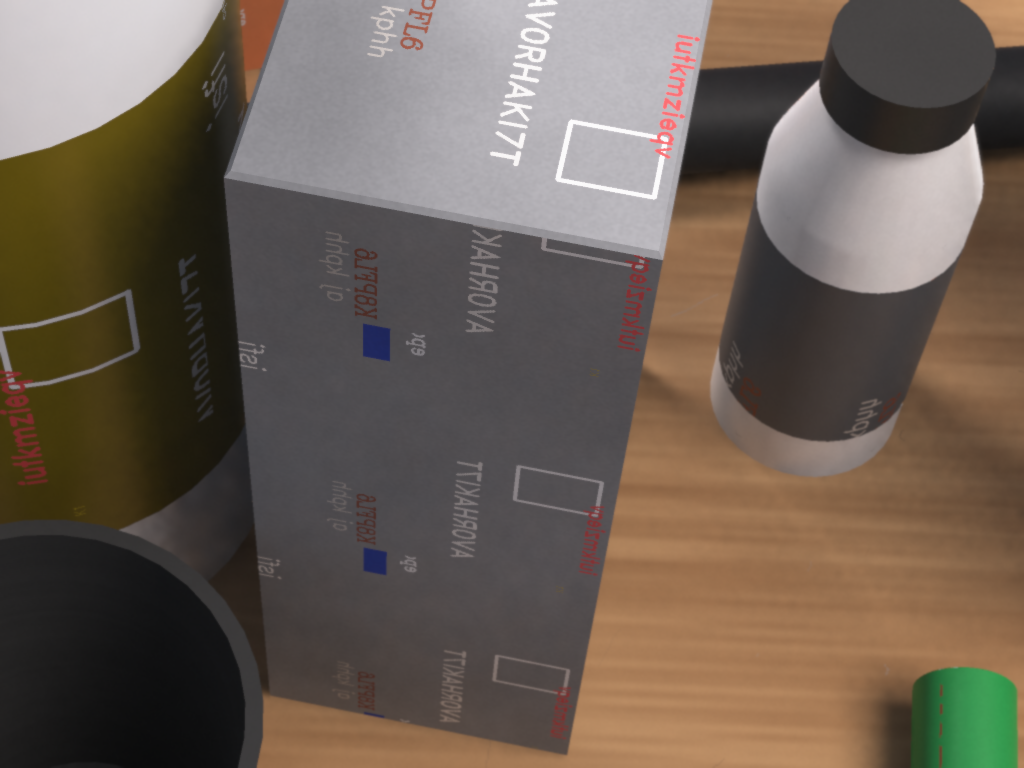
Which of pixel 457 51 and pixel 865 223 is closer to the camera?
pixel 457 51

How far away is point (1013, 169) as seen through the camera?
528 mm

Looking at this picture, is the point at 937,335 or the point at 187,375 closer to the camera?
the point at 187,375

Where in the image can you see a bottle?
[854, 237]

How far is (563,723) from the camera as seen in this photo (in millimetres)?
423

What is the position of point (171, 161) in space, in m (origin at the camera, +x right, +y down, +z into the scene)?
(-0.054, -0.035, 0.341)

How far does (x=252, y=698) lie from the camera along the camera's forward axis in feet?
1.173

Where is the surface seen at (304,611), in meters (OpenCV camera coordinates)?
(-0.039, 0.043, 0.404)

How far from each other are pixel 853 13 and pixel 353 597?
141mm

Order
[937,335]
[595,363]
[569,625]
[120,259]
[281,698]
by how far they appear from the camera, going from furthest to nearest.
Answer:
1. [937,335]
2. [281,698]
3. [569,625]
4. [120,259]
5. [595,363]

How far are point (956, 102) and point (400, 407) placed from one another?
0.391ft

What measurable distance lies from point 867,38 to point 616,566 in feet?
0.431

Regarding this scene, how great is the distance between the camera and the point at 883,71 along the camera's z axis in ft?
1.265

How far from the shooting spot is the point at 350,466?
0.357m

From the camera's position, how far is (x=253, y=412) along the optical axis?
34.8 cm

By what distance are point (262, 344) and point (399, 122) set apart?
4.7 centimetres

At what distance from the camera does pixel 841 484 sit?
476 mm

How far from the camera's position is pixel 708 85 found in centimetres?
50.4
